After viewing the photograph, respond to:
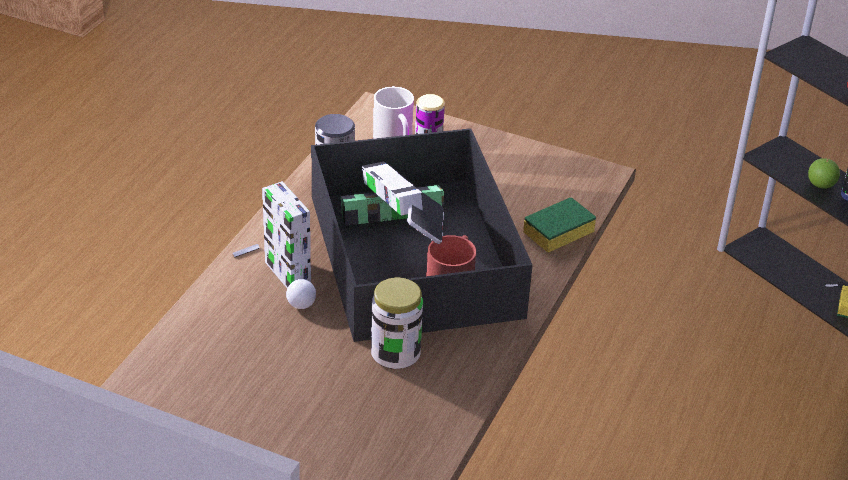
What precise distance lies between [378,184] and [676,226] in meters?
1.784

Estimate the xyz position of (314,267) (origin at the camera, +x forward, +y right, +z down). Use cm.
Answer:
(265.2, -19.2, 4.8)

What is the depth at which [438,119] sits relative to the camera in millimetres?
2832

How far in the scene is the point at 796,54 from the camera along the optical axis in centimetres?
380.2

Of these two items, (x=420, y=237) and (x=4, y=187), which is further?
(x=4, y=187)

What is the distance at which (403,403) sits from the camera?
2.400m

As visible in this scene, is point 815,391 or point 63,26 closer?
point 815,391

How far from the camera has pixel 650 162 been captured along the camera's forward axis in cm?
450.4

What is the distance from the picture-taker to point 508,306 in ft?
8.328

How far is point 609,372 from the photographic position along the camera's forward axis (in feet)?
12.454

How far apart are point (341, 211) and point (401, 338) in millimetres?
434

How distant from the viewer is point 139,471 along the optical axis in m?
1.701

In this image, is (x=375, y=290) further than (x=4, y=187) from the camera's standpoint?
No

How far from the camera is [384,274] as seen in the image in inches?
103.91

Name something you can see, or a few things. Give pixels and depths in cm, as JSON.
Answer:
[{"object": "phone", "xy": [428, 219], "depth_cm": 258.3}, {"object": "sponge", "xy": [559, 224], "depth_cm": 271.5}]

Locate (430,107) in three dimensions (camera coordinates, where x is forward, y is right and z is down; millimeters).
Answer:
(2815, 12, -247)

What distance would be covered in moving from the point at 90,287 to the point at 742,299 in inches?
68.13

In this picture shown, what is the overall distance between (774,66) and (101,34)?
2209mm
